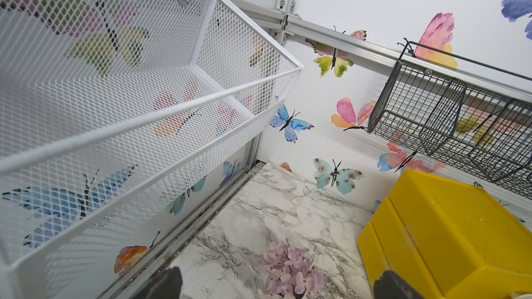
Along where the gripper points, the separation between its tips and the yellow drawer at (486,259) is 5 in.
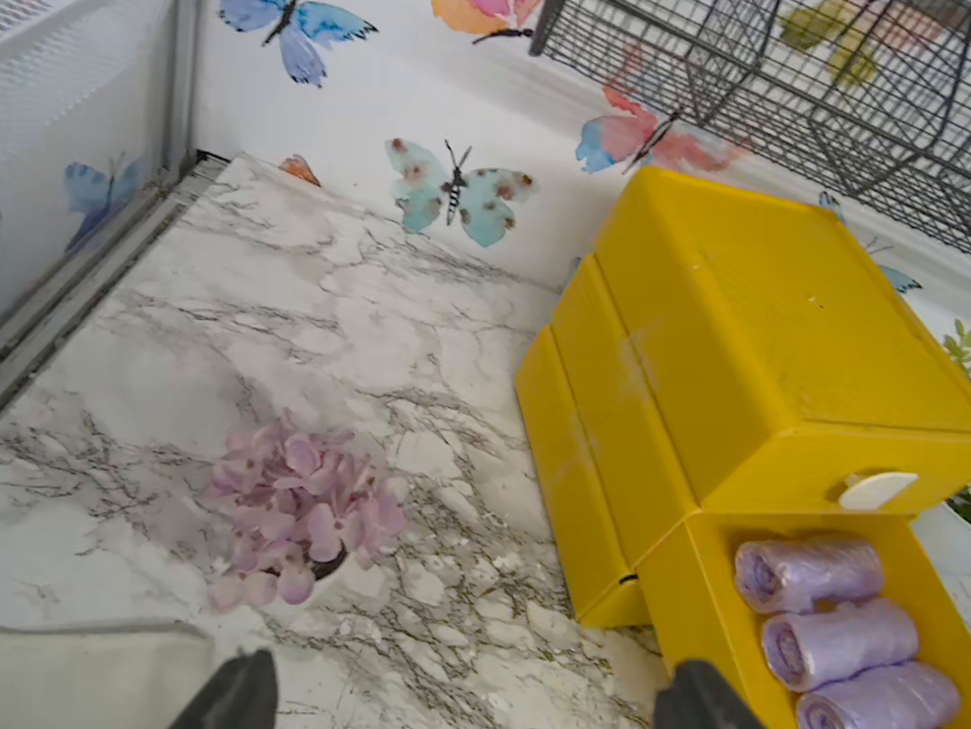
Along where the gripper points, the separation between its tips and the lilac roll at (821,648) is 7 in.
